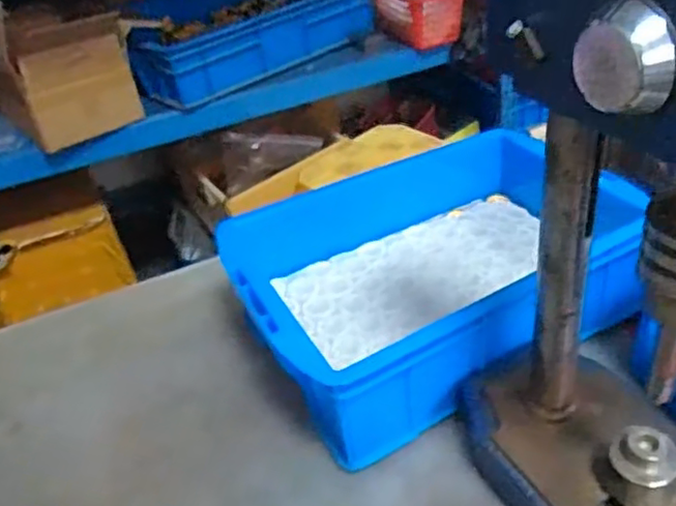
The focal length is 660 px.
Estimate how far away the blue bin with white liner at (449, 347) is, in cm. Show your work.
Endpoints: (284, 371), (620, 178)
Actual span ~ 36.0 cm
Apparent span = sqrt((620 - 284)**2 + (371 - 178)**2) = 387 px
Depth = focal length * actual span / apparent span = 660 * 36.0 / 387 = 61.4 cm
